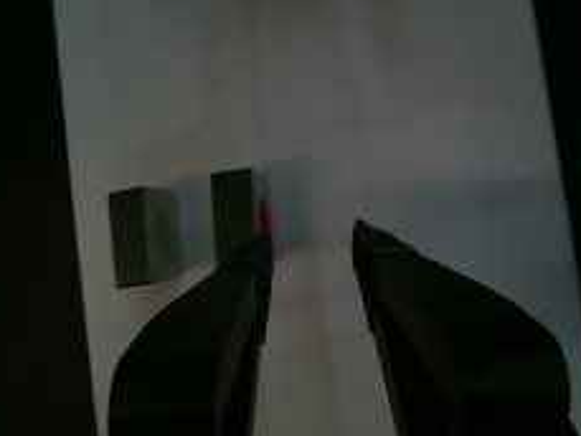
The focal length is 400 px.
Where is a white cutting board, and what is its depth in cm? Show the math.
Position in the image: (351, 29)
Edges: (77, 215), (556, 166)
Size in the image = sqrt((556 - 77)^2 + (215 - 166)^2) = 481 px
Real size: about 27.7 cm
Distance from the camera = focal length * real size / size in the image = 400 * 27.7 / 481 = 23.0 cm
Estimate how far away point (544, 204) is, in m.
0.20
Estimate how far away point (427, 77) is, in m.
0.22
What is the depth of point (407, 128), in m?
0.22
